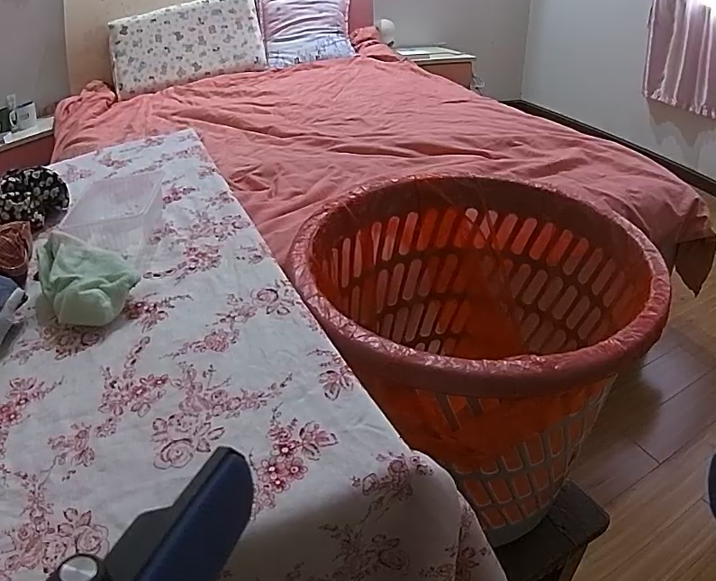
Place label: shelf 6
- is the camera less than 5 meters away from the spot at pixel (x=702, y=99)
Reply YES or NO.
= YES.
- The pink cover seen at (x=415, y=137) — depth? I need it in metres. Just the number.
= 1.4
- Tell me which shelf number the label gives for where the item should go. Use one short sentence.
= The item should go on shelf 6.
- What's the z-distance of the spot at pixel (x=540, y=64) from the camera? I need it in metres. Just the number.
= 3.1
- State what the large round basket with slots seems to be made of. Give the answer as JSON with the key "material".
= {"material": "plastic"}
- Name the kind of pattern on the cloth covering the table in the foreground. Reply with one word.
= Floral
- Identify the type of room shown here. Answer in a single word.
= Bedroom
- Q: distance between the spot at pixel (x=158, y=267) and the pink cover seen at (x=415, y=137)? I need it in metres. Just the number.
= 1.1
